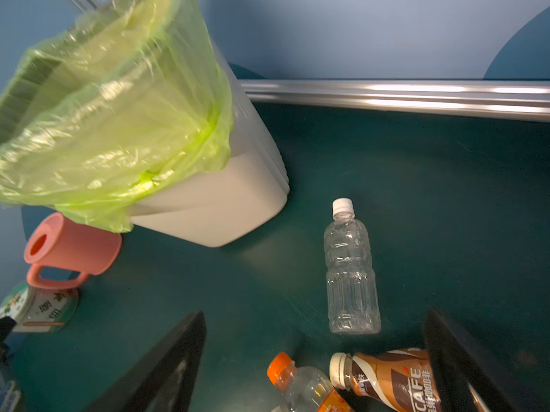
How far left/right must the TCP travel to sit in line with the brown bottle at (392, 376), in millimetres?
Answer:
My estimate is 89 mm right.
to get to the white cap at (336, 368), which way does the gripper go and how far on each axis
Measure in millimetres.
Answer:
37 mm right, 205 mm down and 92 mm forward in the hand's frame.
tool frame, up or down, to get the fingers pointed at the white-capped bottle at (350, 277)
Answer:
For pointing at the white-capped bottle at (350, 277), the required vertical shift in gripper coordinates is down.
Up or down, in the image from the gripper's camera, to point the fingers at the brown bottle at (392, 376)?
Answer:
In the picture, down.
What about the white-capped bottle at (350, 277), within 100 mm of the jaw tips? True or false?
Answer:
False
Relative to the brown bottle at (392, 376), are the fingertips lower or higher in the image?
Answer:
The fingertips are higher in the image.
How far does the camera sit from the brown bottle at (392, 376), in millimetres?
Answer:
Looks like 235 mm.
